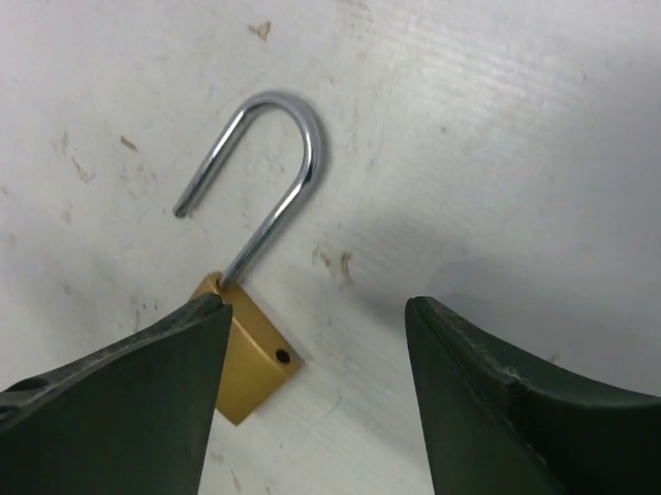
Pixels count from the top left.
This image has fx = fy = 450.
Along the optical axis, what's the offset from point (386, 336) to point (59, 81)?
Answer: 5.8cm.
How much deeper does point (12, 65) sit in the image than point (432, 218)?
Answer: 9.2cm.
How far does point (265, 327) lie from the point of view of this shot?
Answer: 19.5cm.
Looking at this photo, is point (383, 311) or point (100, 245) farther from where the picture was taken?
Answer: Point (100, 245).
